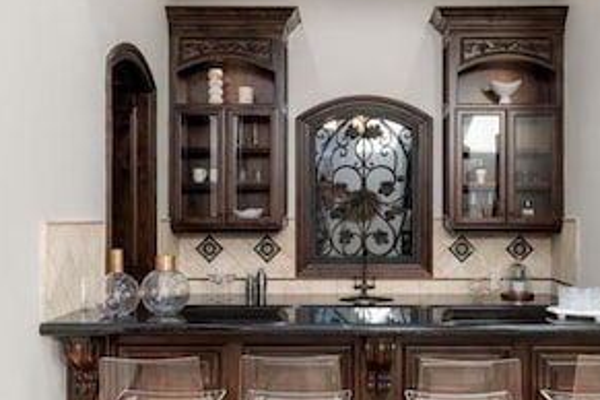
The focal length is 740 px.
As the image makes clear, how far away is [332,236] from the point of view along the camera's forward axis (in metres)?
5.49

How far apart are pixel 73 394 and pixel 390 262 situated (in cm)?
273

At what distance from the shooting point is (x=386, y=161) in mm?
5450

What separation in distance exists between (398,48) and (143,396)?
3430mm

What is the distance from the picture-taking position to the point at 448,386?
9.18 feet

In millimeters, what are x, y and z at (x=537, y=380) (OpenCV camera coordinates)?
(1051, 798, 3190)

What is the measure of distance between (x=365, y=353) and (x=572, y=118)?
2.75 meters

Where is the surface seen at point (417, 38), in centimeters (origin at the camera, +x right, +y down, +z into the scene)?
(88, -120, 541)

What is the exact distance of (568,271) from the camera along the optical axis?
4976 mm

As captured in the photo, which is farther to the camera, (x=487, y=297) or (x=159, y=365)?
(x=487, y=297)

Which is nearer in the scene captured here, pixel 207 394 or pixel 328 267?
pixel 207 394

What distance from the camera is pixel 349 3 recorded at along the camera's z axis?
17.8ft

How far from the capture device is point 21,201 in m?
2.93

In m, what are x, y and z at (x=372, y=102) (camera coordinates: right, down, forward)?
(0.54, -0.72, 5.40)

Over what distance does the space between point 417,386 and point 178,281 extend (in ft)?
3.92

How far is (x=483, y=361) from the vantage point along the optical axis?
2.82m

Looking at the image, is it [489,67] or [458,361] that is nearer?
[458,361]

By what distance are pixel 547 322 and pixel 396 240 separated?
243 centimetres

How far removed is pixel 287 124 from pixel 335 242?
94cm

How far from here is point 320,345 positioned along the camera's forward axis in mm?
3239

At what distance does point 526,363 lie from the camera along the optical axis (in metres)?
3.19
